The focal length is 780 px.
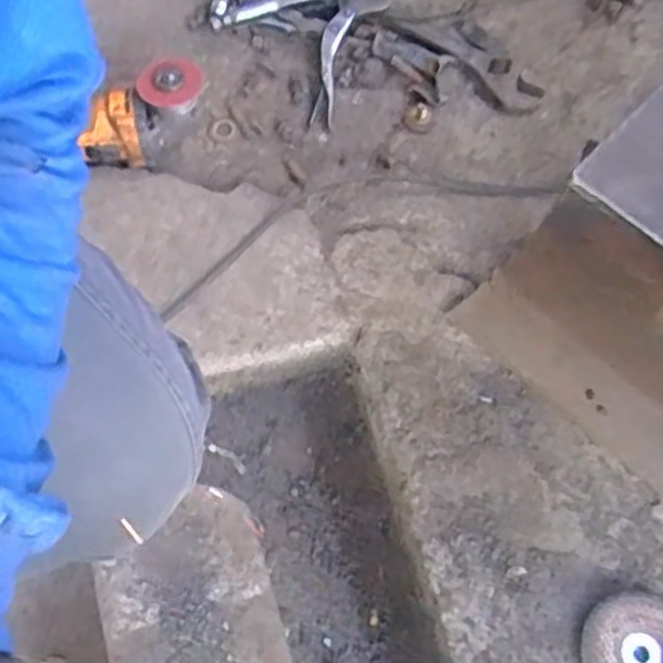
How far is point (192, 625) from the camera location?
0.57m

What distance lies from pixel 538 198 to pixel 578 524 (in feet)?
1.09

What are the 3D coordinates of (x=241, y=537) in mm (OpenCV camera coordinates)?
(-71, 159, 594)

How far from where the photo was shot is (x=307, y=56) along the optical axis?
0.86m

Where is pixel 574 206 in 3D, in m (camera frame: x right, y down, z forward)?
(0.185, -0.095, 0.603)

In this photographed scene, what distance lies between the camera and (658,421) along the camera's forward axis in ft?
2.28

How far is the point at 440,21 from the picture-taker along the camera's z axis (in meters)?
0.89

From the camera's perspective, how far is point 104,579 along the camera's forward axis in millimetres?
578

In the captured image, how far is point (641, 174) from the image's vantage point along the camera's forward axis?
0.51 meters

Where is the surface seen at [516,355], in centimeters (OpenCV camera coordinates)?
(16.8, 2.3, 71.6)

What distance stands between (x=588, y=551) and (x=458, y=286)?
262 millimetres

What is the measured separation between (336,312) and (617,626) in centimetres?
35.0

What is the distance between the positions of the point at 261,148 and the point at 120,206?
161 millimetres

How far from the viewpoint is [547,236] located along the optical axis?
65.3cm

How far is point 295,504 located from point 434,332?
0.21 metres

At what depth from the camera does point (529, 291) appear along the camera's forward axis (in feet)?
2.35

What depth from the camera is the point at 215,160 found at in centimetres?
81.1

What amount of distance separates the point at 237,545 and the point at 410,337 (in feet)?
0.82
